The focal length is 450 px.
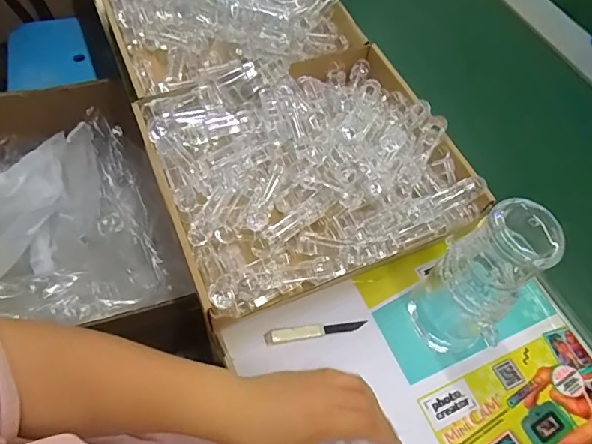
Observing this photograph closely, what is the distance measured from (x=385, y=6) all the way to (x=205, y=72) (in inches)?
28.85

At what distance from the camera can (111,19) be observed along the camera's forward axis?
24.86 inches

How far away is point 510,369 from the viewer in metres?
0.433

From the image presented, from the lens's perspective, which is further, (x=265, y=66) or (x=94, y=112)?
(x=94, y=112)

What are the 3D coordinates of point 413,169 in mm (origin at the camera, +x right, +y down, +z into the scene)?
(125, -56, 480)

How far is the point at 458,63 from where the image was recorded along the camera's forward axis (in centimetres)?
118.0

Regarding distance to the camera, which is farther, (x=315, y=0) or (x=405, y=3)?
(x=405, y=3)

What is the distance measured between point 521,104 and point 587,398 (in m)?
0.830

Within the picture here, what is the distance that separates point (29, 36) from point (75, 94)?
427 mm

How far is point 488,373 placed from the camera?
43.1 cm

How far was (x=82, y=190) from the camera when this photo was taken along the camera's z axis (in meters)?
0.659

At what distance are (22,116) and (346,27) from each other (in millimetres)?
541

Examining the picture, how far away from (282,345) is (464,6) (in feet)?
3.281

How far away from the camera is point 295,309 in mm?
450

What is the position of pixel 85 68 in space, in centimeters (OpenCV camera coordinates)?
(-47.4, -34.5, 101.1)

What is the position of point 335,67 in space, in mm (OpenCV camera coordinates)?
(50, -198, 575)

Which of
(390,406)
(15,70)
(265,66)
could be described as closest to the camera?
(390,406)

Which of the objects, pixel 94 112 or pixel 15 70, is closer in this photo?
pixel 94 112

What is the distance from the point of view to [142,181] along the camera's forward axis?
2.422 ft

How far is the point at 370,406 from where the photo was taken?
360 millimetres

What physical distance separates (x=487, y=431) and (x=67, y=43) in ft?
3.603

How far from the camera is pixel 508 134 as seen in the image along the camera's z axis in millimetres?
1130

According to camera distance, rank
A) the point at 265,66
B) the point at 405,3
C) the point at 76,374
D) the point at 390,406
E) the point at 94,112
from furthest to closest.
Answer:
the point at 405,3 → the point at 94,112 → the point at 265,66 → the point at 390,406 → the point at 76,374
